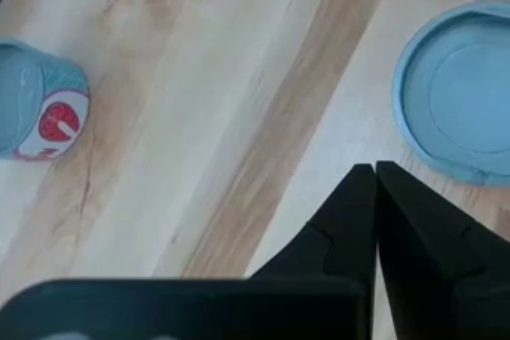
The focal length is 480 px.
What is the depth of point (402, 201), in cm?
8.3
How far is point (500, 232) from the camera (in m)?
0.207
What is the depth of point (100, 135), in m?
0.267
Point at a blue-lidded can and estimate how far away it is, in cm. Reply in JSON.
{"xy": [17, 89], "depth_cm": 25.2}
